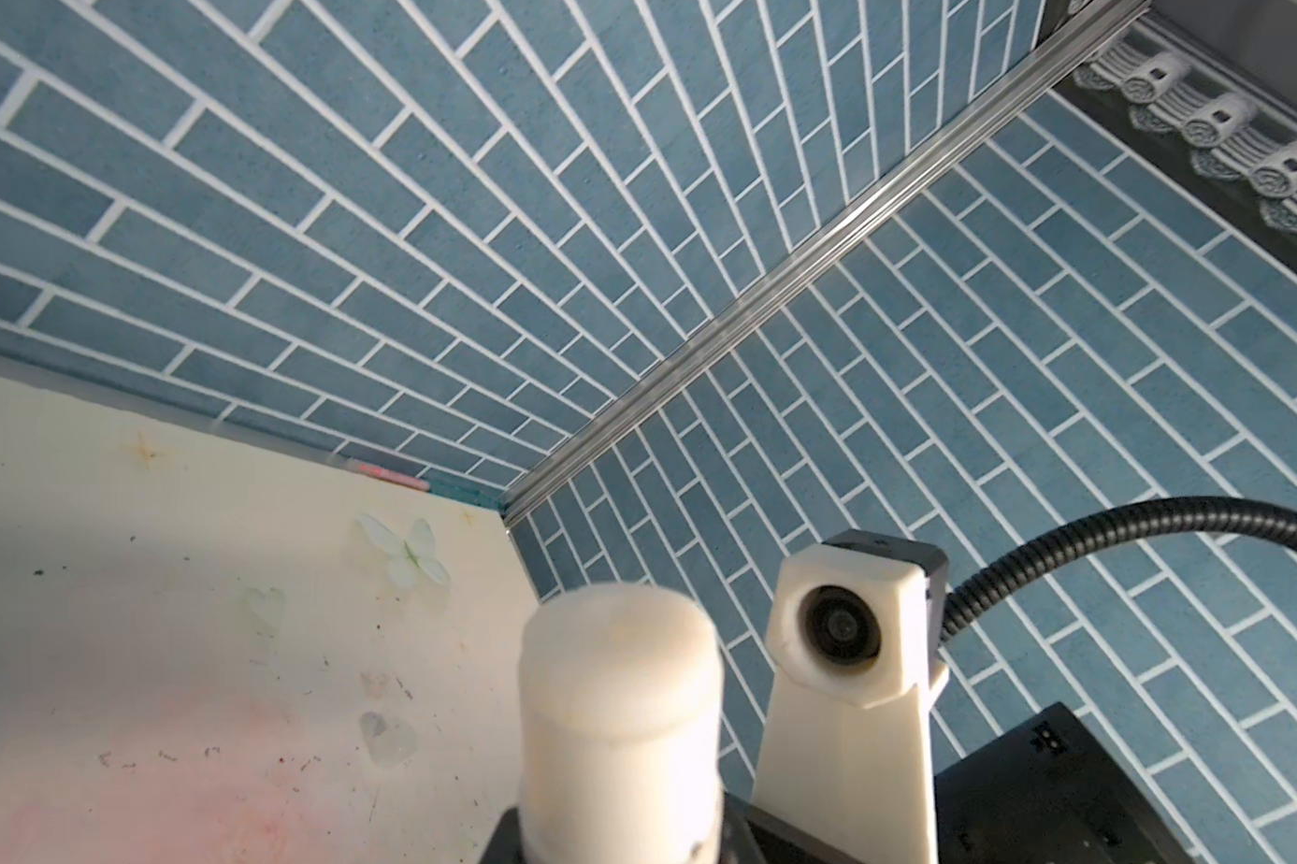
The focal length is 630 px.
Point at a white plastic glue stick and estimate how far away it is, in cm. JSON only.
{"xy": [623, 676], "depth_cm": 6.8}
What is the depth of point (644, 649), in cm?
7.0
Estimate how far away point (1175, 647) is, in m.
0.581
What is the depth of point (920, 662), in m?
0.155
